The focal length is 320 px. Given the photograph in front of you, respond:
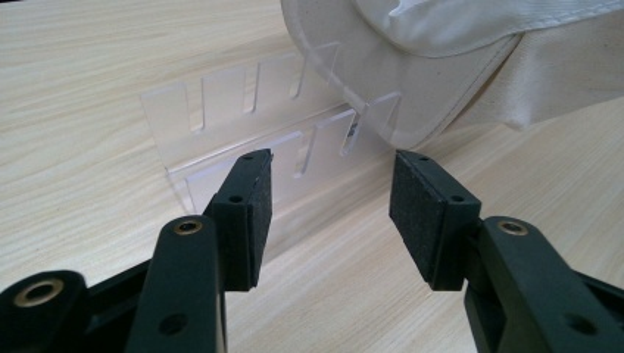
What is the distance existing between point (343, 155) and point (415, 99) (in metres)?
0.059

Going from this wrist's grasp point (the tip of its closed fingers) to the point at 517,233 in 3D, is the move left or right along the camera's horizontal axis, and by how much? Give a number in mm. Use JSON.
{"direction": "right", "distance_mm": 37}

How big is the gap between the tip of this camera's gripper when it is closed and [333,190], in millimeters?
124

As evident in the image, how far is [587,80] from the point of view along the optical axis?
0.473ft

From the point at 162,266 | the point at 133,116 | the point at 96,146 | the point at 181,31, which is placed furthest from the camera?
the point at 181,31

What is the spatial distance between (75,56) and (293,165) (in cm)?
24.6

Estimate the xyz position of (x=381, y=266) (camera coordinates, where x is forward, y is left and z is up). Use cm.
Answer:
(20.6, -4.5, -5.8)

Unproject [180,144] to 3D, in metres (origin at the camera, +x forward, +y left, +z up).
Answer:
(0.213, 0.088, 0.021)

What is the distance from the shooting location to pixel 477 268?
0.250ft

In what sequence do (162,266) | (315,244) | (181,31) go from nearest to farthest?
(162,266)
(315,244)
(181,31)

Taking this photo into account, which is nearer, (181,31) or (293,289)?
(293,289)

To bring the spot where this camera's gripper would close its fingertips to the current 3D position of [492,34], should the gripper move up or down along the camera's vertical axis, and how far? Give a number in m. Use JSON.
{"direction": "up", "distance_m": 0.062}

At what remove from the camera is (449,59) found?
0.161 metres

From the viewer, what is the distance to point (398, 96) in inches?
8.08

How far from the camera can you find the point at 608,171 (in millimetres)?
291

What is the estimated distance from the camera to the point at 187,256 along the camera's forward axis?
6.5 centimetres

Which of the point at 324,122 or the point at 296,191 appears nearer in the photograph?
the point at 324,122

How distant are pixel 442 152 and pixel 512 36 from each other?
15.9cm

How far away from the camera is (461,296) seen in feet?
0.658

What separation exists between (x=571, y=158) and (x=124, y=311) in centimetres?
36.5

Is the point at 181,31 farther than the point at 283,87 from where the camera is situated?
Yes

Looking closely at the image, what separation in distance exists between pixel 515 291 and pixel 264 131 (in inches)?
8.60

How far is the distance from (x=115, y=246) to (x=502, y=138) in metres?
0.325

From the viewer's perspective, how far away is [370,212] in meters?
0.229

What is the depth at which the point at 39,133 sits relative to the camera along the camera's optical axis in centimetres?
23.1

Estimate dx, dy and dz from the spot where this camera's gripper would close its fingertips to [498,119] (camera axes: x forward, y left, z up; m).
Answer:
(0.043, -0.081, 0.030)

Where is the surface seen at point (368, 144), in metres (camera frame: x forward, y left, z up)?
(0.234, -0.041, 0.023)
